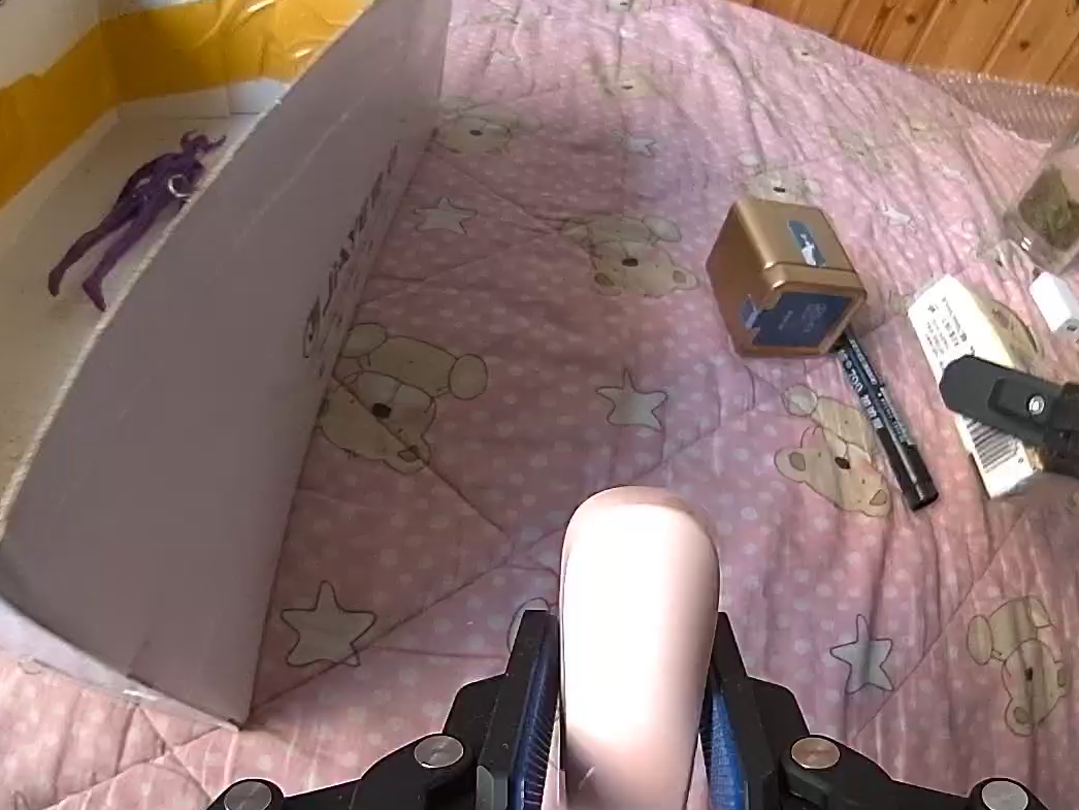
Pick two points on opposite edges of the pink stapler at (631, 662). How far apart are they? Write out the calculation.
Real size ≈ 2.2 cm
Opposite edges: (560, 657), (706, 668)
Size in the image = sqrt((706 - 560)^2 + (668 - 657)^2) = 146 px
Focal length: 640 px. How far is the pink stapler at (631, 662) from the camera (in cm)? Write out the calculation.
Distance from the camera = focal length * real size / size in the image = 640 * 2.2 / 146 = 9.6 cm
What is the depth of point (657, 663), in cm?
9.0
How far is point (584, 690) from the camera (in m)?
0.090
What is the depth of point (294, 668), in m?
0.160
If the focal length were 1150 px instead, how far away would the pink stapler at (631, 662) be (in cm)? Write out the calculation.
Distance from the camera = focal length * real size / size in the image = 1150 * 2.2 / 146 = 17.3 cm
